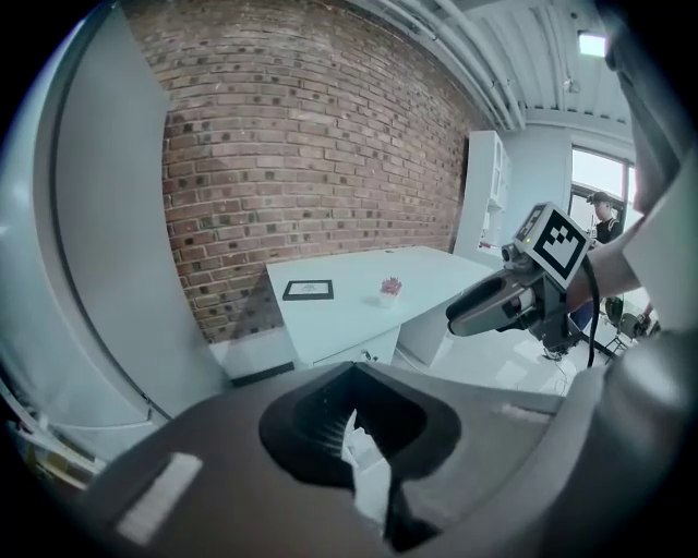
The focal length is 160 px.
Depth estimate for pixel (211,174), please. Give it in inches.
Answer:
18.1 inches.
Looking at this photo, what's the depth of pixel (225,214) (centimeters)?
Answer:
55.3 centimeters.
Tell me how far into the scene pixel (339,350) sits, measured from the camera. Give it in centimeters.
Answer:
32.7 centimeters.
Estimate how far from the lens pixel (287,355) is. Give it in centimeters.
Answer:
92.2 centimeters.
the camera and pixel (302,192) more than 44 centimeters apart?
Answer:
Yep.
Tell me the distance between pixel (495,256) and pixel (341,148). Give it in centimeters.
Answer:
152.2 centimeters.
